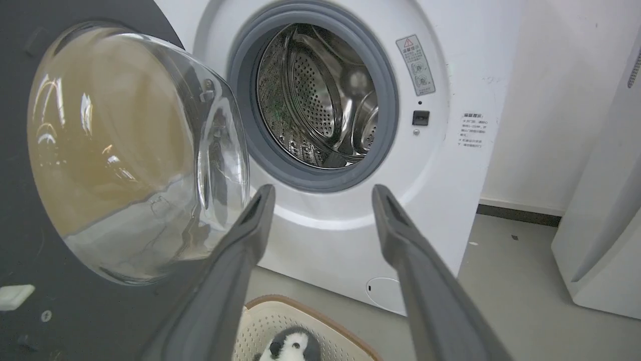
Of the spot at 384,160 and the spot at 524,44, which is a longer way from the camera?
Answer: The spot at 524,44.
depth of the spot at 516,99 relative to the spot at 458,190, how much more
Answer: 31.8 cm.
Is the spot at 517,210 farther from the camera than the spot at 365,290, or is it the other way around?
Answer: The spot at 517,210.
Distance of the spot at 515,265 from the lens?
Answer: 68.5 cm.
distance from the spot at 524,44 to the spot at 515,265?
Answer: 60.4 cm.
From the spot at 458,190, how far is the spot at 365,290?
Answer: 33.0 cm.
